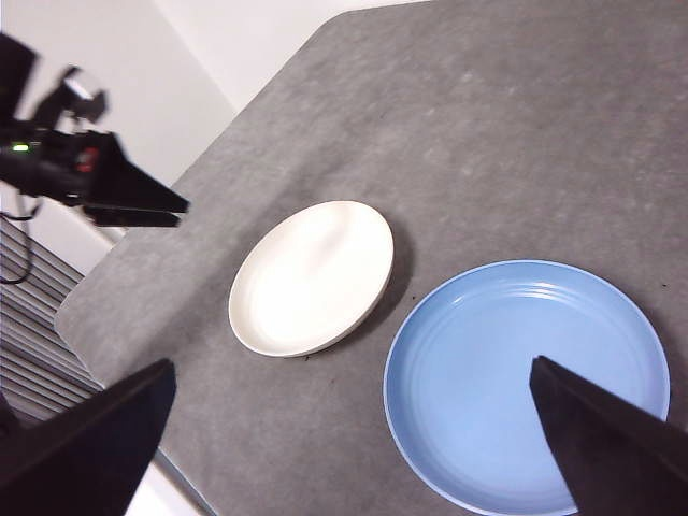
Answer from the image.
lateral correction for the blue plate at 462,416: Right
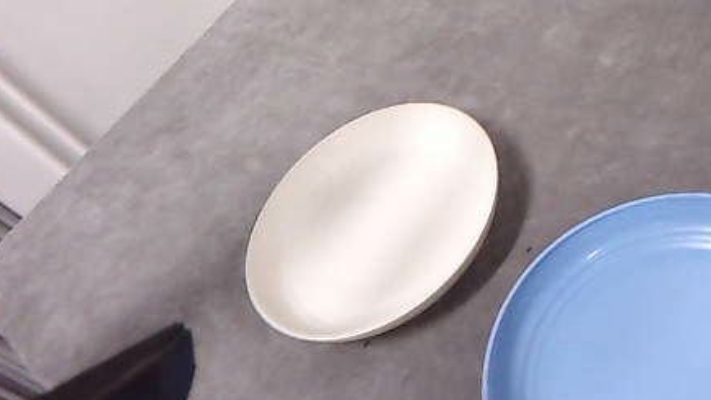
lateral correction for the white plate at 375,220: Left
